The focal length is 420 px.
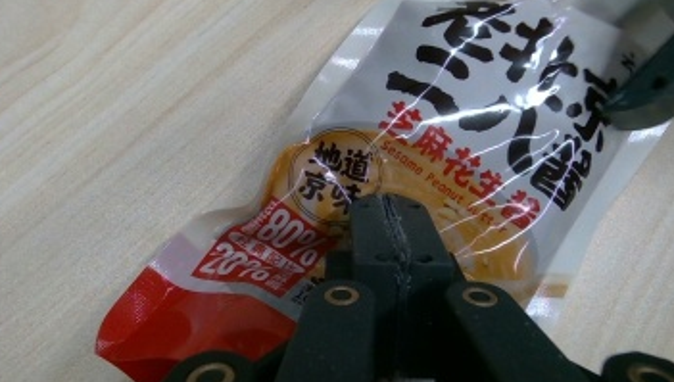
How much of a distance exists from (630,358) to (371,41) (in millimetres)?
79

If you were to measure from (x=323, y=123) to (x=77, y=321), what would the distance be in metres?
0.08

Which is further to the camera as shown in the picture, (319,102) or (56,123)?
(56,123)

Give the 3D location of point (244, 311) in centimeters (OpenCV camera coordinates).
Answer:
(-1.8, 2.4, 8.3)

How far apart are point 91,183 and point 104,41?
4.5cm

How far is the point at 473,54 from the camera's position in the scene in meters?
0.10

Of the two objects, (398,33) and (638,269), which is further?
(638,269)

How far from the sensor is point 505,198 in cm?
9.0

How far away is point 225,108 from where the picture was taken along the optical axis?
4.89 inches

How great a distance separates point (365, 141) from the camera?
9.0 centimetres

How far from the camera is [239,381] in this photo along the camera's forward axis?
55mm

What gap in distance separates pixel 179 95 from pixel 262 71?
2.5 centimetres

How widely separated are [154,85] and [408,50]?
7.6 cm

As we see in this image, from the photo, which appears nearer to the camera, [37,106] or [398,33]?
[398,33]

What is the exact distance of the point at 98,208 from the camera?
0.11 metres

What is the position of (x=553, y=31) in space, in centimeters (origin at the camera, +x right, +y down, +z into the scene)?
(5.3, -3.9, 10.2)

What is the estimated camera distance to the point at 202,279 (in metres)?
0.08

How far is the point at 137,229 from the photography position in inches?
4.38

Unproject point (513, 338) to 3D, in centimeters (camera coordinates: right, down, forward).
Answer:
(2.6, 2.2, 5.9)

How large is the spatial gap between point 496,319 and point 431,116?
4.5cm

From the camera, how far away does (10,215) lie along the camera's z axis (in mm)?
109
